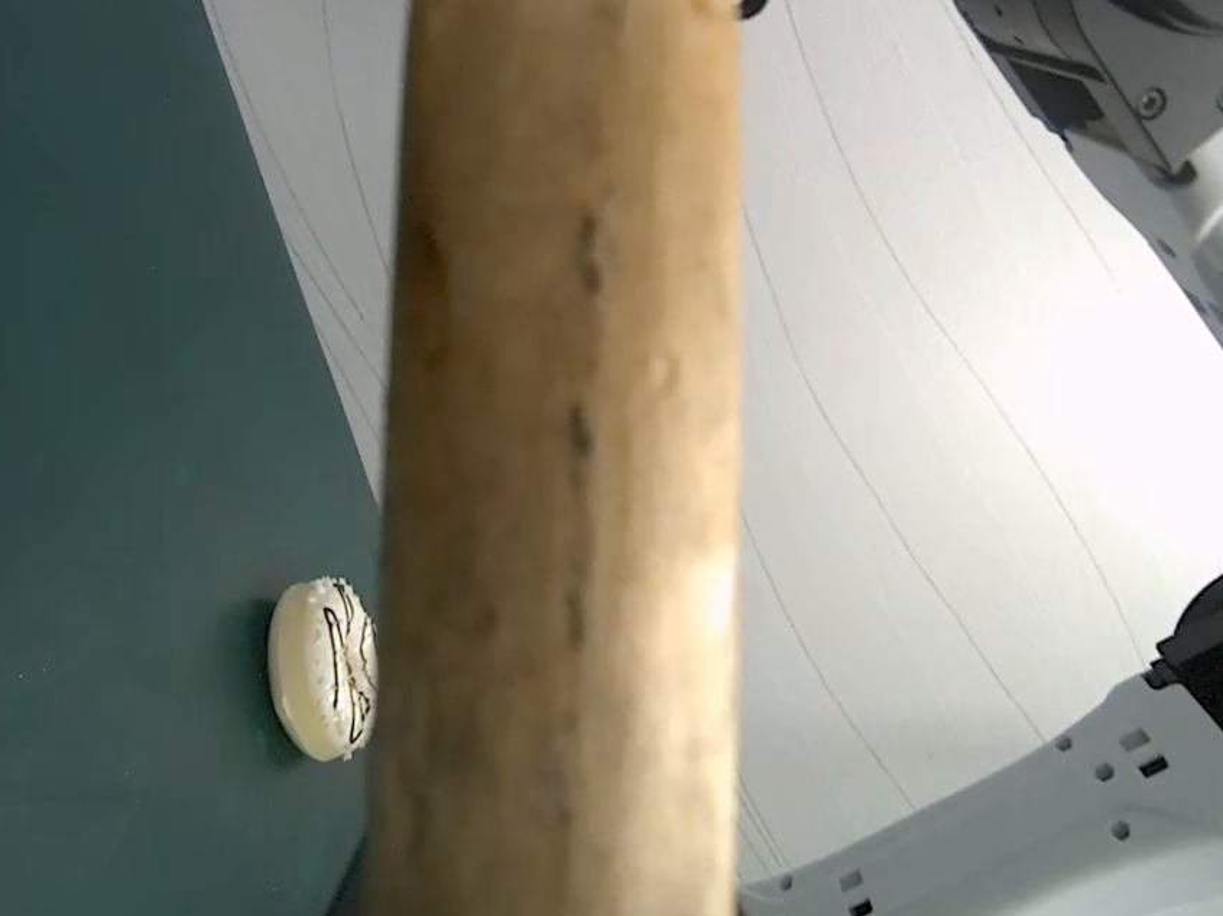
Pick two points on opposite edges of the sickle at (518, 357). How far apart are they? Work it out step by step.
True size ~ 2.1 cm
Endpoints: (389, 354), (740, 364)
Size in pixels = sqrt((740 - 389)**2 + (364 - 354)**2) = 351 px
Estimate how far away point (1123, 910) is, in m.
0.313
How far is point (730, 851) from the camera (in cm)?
5.7
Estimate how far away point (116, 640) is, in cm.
30.5
